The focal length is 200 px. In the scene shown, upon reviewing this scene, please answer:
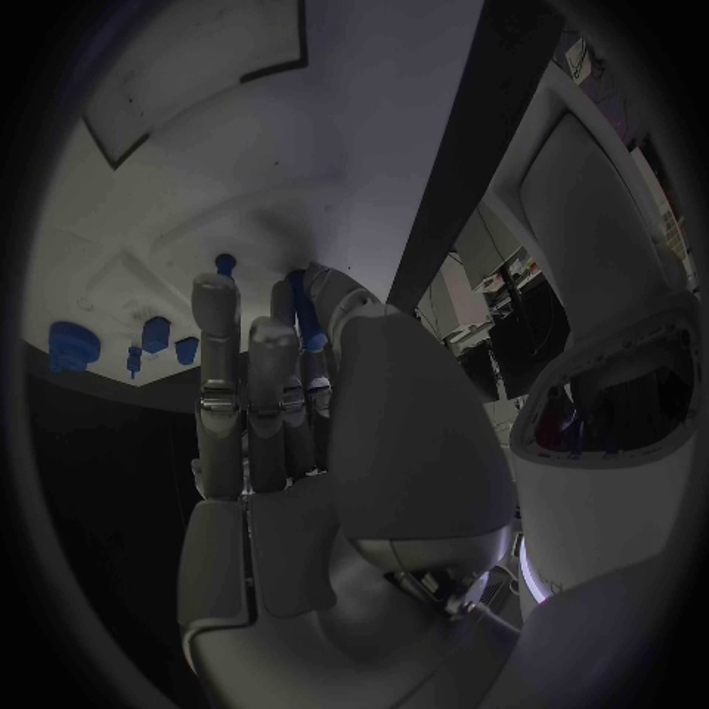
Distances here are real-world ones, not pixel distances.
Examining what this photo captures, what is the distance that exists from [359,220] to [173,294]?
13.2 cm

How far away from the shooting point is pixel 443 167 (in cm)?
8.9

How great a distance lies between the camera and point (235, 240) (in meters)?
0.088

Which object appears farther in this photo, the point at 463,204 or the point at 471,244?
the point at 471,244

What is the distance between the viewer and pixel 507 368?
909 millimetres

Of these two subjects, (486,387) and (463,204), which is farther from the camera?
(486,387)

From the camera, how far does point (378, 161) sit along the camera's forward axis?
0.081 meters

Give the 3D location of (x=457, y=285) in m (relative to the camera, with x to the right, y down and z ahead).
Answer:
(0.818, -0.417, 1.357)

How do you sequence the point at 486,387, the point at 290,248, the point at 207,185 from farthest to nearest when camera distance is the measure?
the point at 486,387, the point at 290,248, the point at 207,185

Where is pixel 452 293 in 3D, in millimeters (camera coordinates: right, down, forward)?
(754, -357, 1321)

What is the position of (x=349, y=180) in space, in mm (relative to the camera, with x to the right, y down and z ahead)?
(0, -71, 87)

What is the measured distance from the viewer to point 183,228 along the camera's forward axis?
0.072 metres

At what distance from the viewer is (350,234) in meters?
0.120

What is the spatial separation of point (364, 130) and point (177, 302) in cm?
14.5

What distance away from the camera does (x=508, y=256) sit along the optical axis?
0.679m

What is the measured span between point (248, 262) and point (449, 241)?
0.535 ft

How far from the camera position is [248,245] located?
3.75 inches

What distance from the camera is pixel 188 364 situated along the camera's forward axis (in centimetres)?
14.6

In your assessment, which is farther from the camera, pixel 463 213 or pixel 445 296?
pixel 445 296

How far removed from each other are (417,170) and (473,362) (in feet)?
5.536

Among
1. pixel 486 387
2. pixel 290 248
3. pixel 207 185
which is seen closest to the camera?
pixel 207 185

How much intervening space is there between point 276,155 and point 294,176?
0.040 ft

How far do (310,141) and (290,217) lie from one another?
0.108 feet
